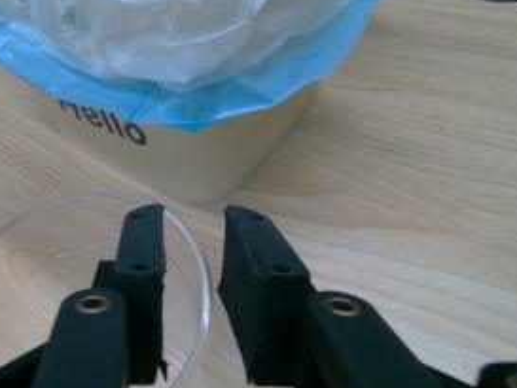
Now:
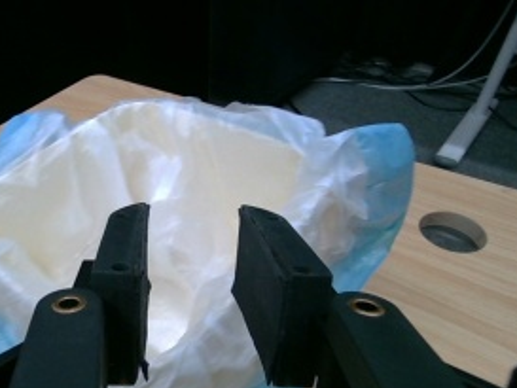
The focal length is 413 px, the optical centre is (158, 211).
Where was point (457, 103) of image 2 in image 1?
out of view
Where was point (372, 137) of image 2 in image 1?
out of view
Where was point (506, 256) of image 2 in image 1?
out of view
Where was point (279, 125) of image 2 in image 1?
out of view
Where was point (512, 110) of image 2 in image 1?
out of view
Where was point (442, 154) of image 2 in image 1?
hidden
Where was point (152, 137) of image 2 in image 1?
out of view
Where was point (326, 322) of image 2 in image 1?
on the gripper
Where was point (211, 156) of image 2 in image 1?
out of view
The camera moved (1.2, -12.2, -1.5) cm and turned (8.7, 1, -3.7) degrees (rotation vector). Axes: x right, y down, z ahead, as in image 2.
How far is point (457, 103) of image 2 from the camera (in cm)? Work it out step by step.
Same point in image 1: out of view, so can't triangulate
Depth ~ 168.4 cm
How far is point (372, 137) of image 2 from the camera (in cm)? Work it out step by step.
Same point in image 1: out of view, so can't triangulate
Depth ~ 18.8 cm
